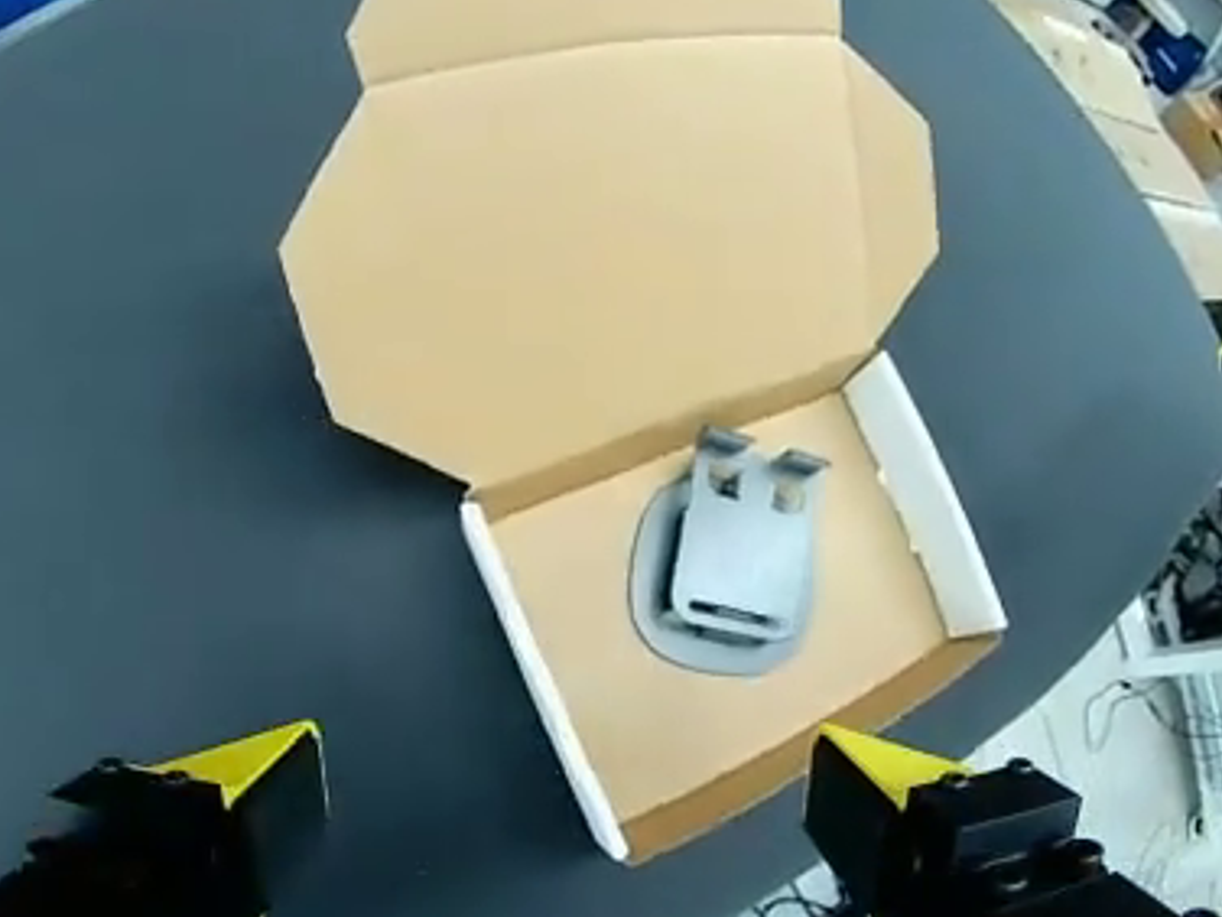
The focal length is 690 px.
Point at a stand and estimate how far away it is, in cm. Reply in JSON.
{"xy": [742, 567], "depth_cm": 26.2}
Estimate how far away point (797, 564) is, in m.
0.267
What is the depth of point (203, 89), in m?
0.315
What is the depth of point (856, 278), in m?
0.257
